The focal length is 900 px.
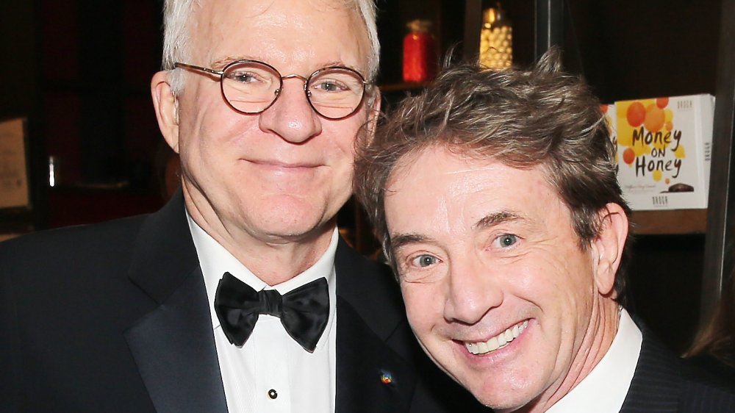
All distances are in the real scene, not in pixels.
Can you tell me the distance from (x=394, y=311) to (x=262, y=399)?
427 millimetres

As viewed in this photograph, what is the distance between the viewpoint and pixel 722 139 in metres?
2.59

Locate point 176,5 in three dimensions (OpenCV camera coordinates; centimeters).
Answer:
(-44, -46, 205)

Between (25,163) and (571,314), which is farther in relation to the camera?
(25,163)

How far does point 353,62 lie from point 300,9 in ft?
0.54

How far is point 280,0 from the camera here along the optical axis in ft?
6.31

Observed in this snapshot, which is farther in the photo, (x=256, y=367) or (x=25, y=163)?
(x=25, y=163)

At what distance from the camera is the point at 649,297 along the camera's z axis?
298cm

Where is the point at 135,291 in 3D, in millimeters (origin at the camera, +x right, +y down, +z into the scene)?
(-500, 183, 1942)

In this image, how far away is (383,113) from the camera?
1.96 meters

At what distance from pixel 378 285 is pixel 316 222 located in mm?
380

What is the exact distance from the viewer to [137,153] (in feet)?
18.5

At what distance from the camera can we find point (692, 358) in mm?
2523

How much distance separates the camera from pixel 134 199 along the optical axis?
5406 mm

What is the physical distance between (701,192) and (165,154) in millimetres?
2316

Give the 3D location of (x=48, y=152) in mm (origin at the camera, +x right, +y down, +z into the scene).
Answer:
(-1880, -319, 5312)

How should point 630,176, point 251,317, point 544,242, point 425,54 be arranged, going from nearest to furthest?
point 544,242, point 251,317, point 630,176, point 425,54

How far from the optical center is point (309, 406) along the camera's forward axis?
206 cm

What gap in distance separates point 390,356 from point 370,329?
0.26ft

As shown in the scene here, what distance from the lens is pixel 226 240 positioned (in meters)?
2.04

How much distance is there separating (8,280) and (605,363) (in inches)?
49.0

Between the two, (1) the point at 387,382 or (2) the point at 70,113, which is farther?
(2) the point at 70,113

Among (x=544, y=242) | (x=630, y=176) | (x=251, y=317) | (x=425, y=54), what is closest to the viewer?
(x=544, y=242)
